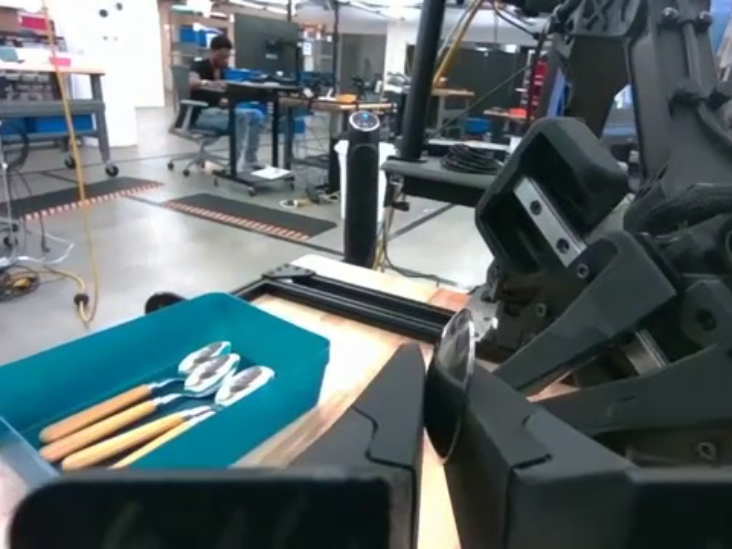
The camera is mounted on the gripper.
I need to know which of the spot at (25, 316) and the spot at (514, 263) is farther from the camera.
The spot at (25, 316), by depth.
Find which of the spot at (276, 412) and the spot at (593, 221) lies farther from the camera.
The spot at (276, 412) lies farther out.
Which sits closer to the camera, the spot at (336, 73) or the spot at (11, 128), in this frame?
The spot at (11, 128), by the look of it.
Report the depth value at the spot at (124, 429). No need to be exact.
The spot at (124, 429) sits about 18 in away.
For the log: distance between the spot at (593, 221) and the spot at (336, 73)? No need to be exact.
I get 209 in.
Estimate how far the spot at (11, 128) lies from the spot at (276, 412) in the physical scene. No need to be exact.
It's about 157 in.
